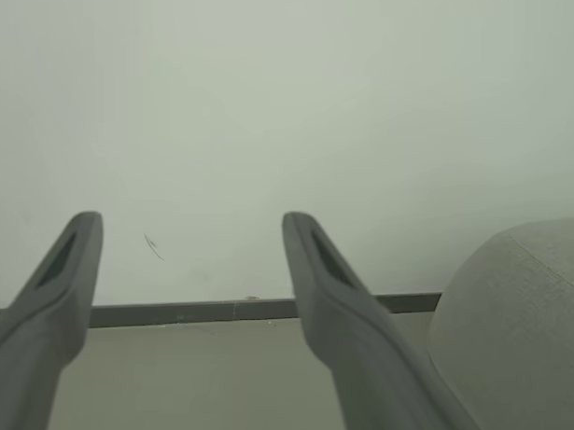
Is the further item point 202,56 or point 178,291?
point 178,291

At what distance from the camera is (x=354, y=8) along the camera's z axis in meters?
0.70

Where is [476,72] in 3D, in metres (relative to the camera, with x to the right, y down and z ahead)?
(0.316, -0.241, 0.808)

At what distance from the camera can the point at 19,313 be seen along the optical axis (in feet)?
0.23

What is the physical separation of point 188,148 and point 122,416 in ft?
1.42

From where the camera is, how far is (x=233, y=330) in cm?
90.9

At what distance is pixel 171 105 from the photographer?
696 millimetres

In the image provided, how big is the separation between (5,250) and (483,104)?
2.865ft

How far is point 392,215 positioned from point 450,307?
23.2 centimetres

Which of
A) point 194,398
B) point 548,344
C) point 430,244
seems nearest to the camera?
point 548,344

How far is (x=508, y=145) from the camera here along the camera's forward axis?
903 mm

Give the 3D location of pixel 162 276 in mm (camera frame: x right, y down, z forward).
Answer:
(-232, 118, 857)

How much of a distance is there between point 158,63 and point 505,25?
564mm

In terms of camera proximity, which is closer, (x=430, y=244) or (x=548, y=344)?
(x=548, y=344)

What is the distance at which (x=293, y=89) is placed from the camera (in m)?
0.74

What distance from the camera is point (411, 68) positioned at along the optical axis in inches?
30.47

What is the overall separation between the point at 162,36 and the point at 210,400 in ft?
1.91

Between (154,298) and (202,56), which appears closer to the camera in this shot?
(202,56)

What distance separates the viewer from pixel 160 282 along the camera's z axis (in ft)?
2.83

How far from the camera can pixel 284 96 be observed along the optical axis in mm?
739

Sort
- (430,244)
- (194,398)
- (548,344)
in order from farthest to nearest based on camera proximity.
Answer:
(430,244), (194,398), (548,344)

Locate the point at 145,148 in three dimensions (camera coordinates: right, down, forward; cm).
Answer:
(-22.9, -10.7, 72.0)

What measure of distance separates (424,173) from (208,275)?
1.444ft
